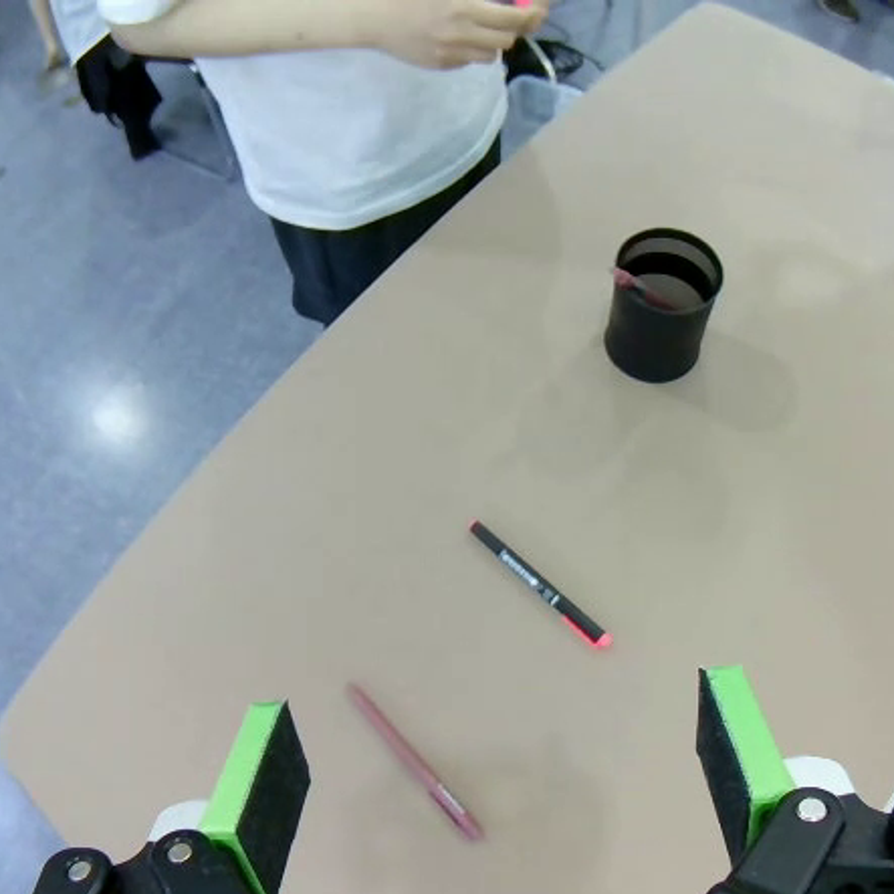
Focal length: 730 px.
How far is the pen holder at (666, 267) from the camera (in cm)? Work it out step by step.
Real span ~ 7.5 cm
Edges: (612, 298), (710, 312)
Apparent span = sqrt((710 - 612)**2 + (312 - 298)**2) = 99 px
Depth = focal length * real span / apparent span = 730 * 7.5 / 99 = 55.3 cm
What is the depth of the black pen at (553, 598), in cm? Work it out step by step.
Real span ~ 13.5 cm
Edges: (471, 527), (608, 646)
Apparent span = sqrt((608 - 471)**2 + (646 - 527)**2) = 181 px
Depth = focal length * real span / apparent span = 730 * 13.5 / 181 = 54.4 cm
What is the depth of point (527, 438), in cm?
58.3
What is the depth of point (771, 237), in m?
0.650
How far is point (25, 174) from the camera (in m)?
2.164
